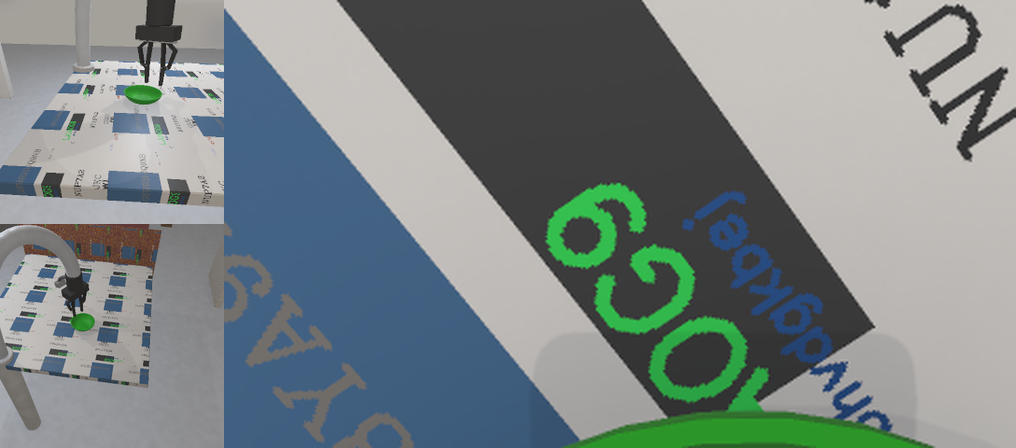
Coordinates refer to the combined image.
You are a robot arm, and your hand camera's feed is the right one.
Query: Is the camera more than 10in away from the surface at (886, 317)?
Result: nope
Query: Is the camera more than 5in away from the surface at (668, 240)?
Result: yep
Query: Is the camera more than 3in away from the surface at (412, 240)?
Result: yep
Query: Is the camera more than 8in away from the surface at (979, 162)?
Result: nope
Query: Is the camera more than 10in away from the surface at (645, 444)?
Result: nope
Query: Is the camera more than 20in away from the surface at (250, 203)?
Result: nope
